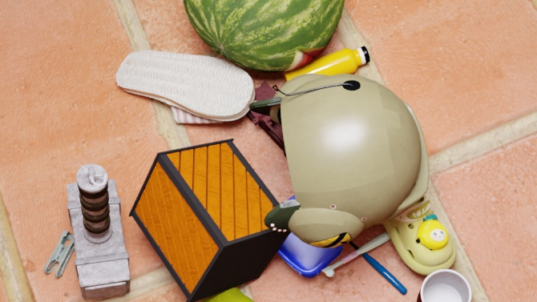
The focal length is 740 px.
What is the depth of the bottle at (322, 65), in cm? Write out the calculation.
Edge pixels: (285, 74), (369, 59)
Actual size parallel to the image plane ≈ 14.4 cm
Size in the image = √((369 - 285)² + (74 - 59)²) = 85 px
Depth = focal length · actual size / size in the image = 740 · 14.4 / 85 = 125.4 cm
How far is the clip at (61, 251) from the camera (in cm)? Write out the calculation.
Edge pixels: (70, 232), (48, 274)
Actual size parallel to the image plane ≈ 7.5 cm
Size in the image = √((70 - 48)² + (274 - 232)²) = 47 px
Depth = focal length · actual size / size in the image = 740 · 7.5 / 47 = 118.1 cm
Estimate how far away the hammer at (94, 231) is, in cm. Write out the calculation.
Edge pixels: (86, 164), (107, 298)
Actual size parallel to the image plane ≈ 19.3 cm
Size in the image = √((107 - 86)² + (298 - 164)²) = 136 px
Depth = focal length · actual size / size in the image = 740 · 19.3 / 136 = 105.0 cm
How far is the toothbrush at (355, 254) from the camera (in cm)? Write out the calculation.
Edge pixels: (324, 274), (388, 235)
Actual size parallel to the image plane ≈ 11.6 cm
Size in the image = √((388 - 324)² + (274 - 235)²) = 75 px
Depth = focal length · actual size / size in the image = 740 · 11.6 / 75 = 114.5 cm
